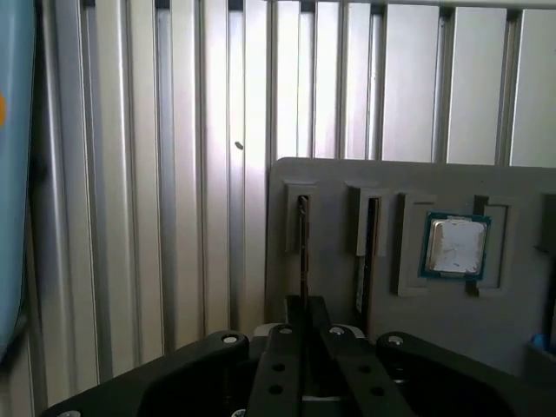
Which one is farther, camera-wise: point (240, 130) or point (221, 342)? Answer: Point (240, 130), I'd say.
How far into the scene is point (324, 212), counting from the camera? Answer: 192 mm.
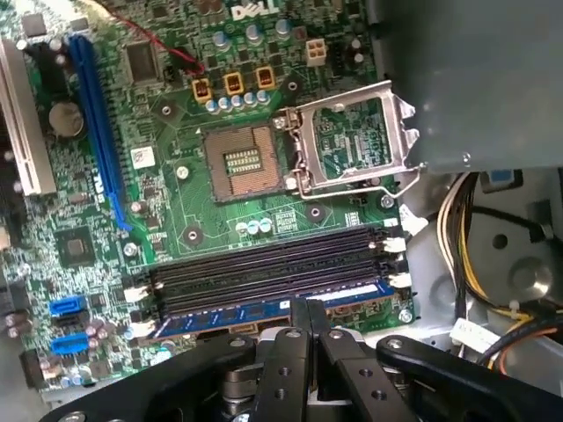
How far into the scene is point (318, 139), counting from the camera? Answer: 204 mm.
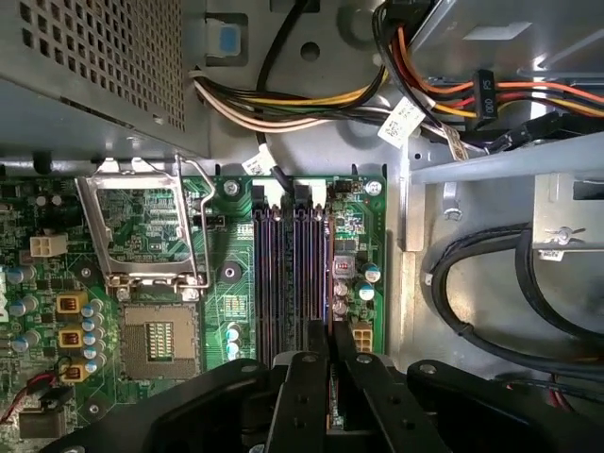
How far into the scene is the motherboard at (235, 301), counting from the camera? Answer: 194 mm.
